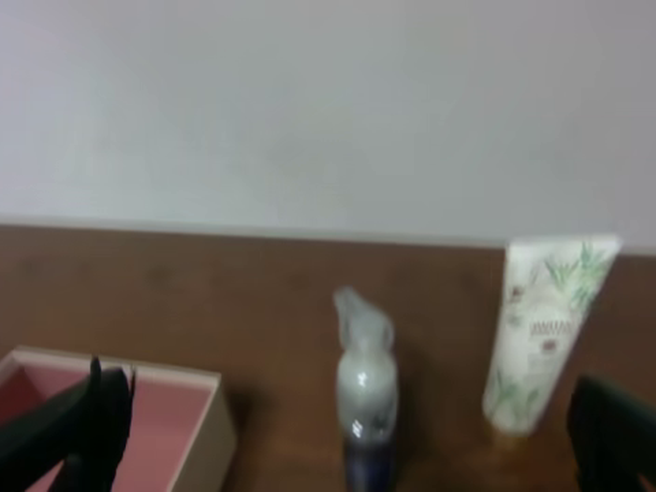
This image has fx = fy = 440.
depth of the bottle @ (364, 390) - 29 centimeters
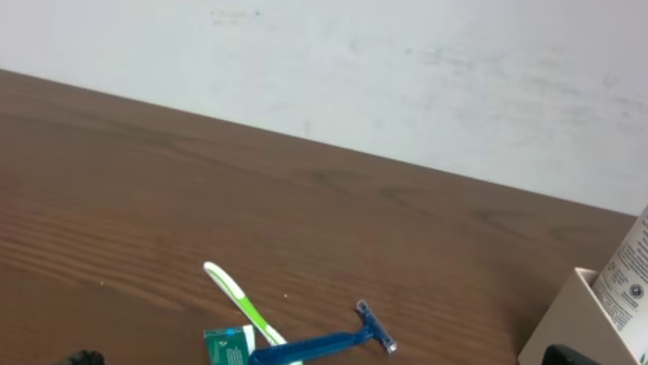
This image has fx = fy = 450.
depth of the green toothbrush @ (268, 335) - 30 centimeters
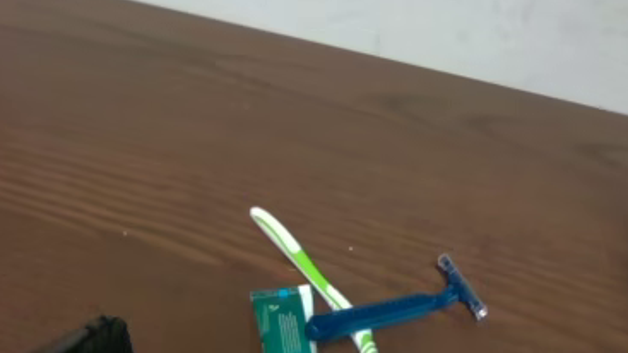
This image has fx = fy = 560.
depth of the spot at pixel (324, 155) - 44 centimeters
